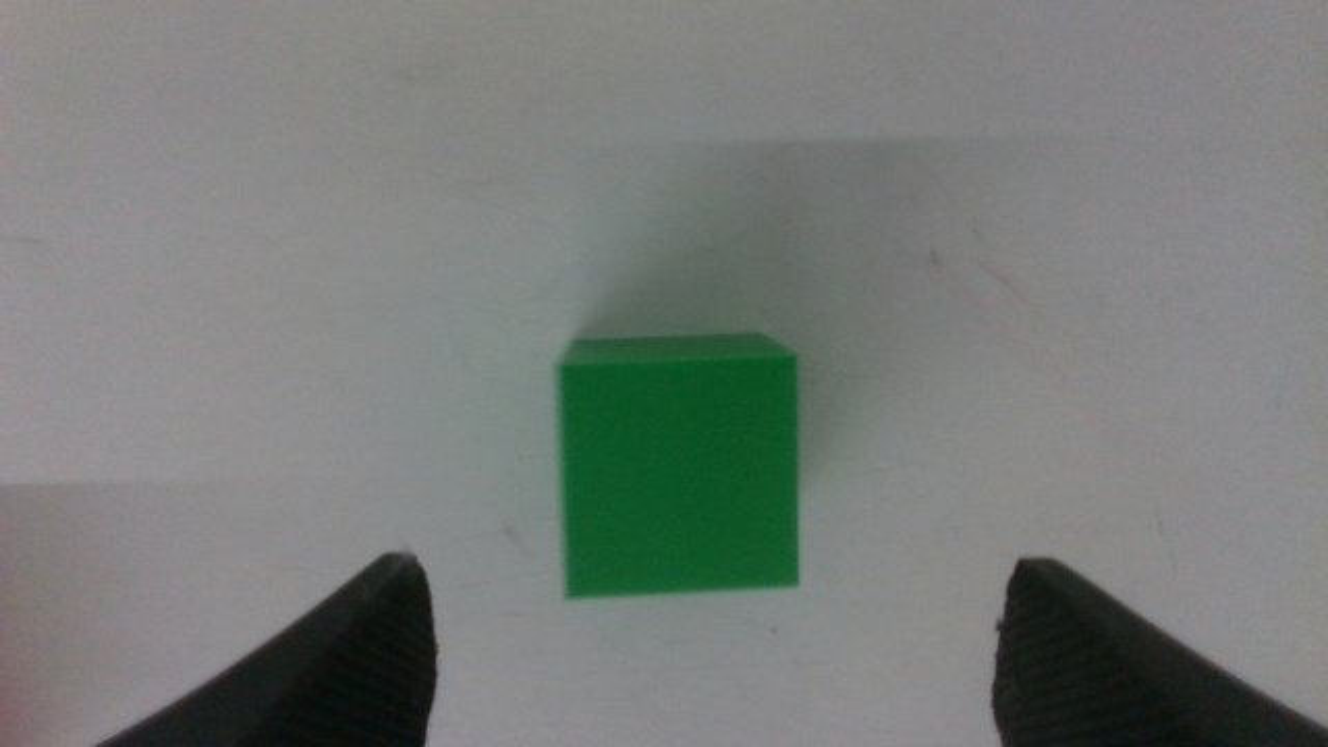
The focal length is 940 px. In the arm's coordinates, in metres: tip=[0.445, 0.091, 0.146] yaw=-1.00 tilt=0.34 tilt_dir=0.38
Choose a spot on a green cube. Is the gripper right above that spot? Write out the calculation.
Green cube: at (679, 465)
Going straight down, the gripper lands at: (666, 520)
Gap right in the image: about 0.003 m
Gap up in the image: about 0.011 m
Image right, in the arm's axes = (cos(yaw), sin(yaw)) = (cos(-1.00), sin(-1.00)) = (0.540, -0.841)
Image up, in the arm's axes = (-sin(yaw), cos(yaw)) = (0.841, 0.540)
Move = gap right * image right + gap up * image up = 0.003 * (0.540, -0.841) + 0.011 * (0.841, 0.540) = (0.011, 0.003) m
Goal = tip + move = (0.445, 0.091) + (0.011, 0.003) = (0.456, 0.094) m
Distance to move = sqrt(0.011^2 + 0.003^2) = 0.011 m
Lined up (within 0.02 m)? 0.011 < 0.02, so yes
